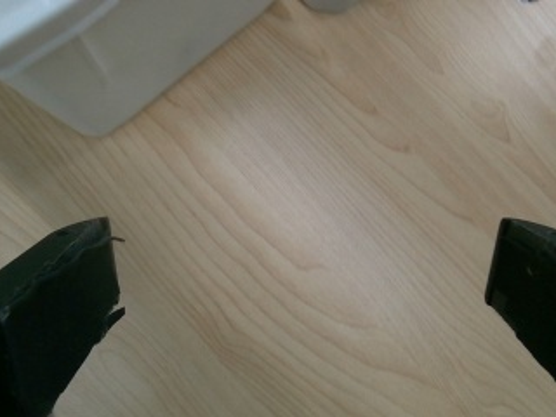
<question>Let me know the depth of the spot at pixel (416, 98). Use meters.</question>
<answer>I'd say 0.26 m.</answer>
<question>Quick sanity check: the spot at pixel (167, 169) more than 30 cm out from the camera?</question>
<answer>no</answer>
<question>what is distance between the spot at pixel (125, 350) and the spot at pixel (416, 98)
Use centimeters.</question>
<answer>About 25 cm, straight-line.</answer>
